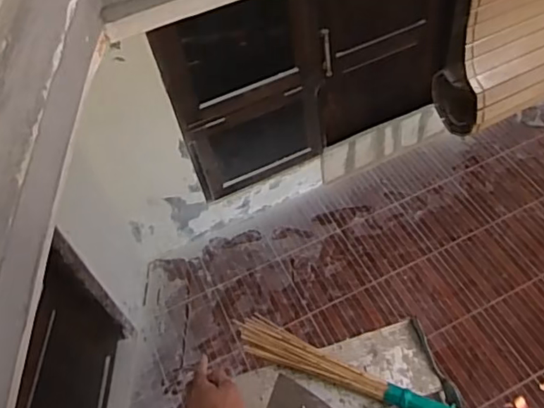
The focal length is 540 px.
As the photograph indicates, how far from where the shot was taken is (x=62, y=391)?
8.352ft

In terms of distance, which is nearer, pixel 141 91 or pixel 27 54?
pixel 27 54

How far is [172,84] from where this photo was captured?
264.3 cm

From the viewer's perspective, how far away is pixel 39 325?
2370 millimetres

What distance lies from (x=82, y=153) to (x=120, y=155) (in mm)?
194

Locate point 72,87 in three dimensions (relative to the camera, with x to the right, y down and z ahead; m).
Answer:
(-0.119, -0.070, 0.327)

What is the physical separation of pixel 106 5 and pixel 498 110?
62.6 centimetres

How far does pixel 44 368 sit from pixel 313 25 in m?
2.09

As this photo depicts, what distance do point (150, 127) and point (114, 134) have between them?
0.18 metres

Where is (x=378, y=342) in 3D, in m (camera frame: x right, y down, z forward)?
(0.151, 0.197, 0.764)

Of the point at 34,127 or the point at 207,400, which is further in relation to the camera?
the point at 207,400

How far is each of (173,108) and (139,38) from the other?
1.632ft

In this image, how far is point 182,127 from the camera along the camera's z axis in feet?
9.41

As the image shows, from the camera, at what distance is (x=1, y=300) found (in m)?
0.23

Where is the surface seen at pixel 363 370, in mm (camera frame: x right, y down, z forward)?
(127, 229, 741)

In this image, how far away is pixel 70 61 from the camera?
12.79 inches

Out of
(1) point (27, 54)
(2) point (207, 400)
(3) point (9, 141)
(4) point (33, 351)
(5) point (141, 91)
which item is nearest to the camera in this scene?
(3) point (9, 141)

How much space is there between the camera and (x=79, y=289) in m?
2.59

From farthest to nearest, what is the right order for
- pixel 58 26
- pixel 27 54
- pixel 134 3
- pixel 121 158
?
pixel 121 158 > pixel 134 3 > pixel 58 26 > pixel 27 54

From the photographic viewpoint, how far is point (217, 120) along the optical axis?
2.93m

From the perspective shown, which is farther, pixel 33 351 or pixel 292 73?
pixel 292 73

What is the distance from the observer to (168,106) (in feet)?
8.96

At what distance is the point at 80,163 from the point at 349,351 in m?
2.25
